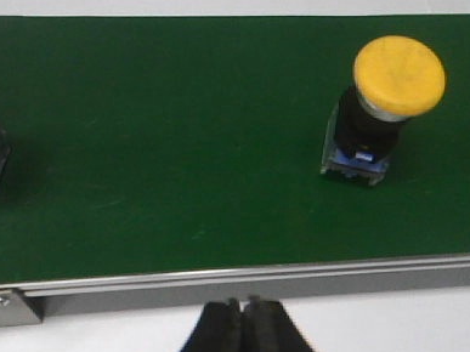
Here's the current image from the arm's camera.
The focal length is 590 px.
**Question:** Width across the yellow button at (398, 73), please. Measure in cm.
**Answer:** 3.6 cm

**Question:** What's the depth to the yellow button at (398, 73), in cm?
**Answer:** 23.8 cm

